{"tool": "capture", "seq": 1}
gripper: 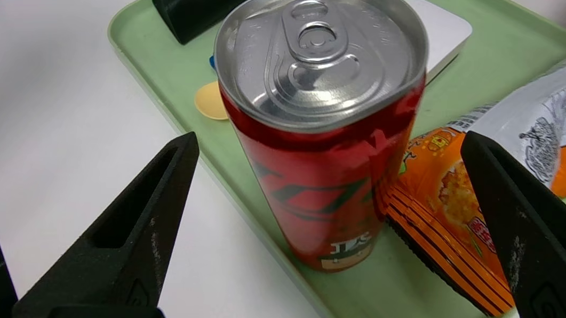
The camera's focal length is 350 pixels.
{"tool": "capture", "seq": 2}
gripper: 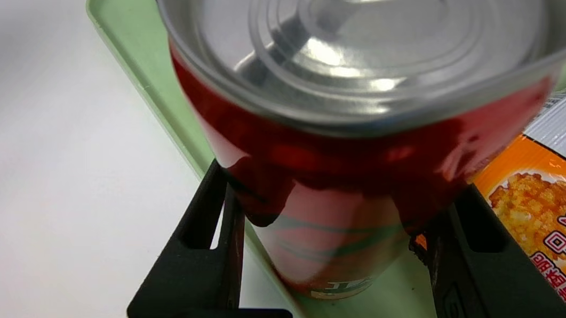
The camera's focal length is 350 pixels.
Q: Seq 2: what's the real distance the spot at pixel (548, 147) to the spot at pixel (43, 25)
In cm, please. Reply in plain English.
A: The spot at pixel (43, 25) lies at a distance from the spot at pixel (548, 147) of about 35 cm.
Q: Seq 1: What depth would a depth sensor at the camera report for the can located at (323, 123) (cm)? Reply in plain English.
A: The distance from the camera to the can located at (323, 123) comes out to 8 cm.
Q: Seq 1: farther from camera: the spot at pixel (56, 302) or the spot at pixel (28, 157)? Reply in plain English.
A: Of the spot at pixel (56, 302) and the spot at pixel (28, 157), the one with the larger depth is the spot at pixel (28, 157).
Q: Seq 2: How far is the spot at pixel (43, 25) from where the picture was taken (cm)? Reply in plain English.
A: The distance from the camera to the spot at pixel (43, 25) is 29 cm.
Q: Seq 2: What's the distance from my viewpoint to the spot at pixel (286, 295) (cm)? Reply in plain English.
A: Looking through the camera, the spot at pixel (286, 295) is about 17 cm away.
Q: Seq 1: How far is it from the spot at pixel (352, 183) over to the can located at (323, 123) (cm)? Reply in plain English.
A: The actual distance between the spot at pixel (352, 183) and the can located at (323, 123) is close to 3 cm.
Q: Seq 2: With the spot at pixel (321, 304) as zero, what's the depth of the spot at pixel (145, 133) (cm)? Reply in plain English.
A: The distance from the camera to the spot at pixel (145, 133) minus the distance to the spot at pixel (321, 304) comes out to 6 cm.
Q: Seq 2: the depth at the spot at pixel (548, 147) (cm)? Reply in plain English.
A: The spot at pixel (548, 147) is at a depth of 13 cm.
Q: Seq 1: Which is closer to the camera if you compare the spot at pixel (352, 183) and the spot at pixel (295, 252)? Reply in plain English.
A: In the depth comparison of the spot at pixel (352, 183) and the spot at pixel (295, 252), the closer one is the spot at pixel (352, 183).
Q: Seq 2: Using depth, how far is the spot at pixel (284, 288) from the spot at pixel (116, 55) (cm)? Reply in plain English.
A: The Euclidean distance from the spot at pixel (284, 288) to the spot at pixel (116, 55) measures 20 cm.
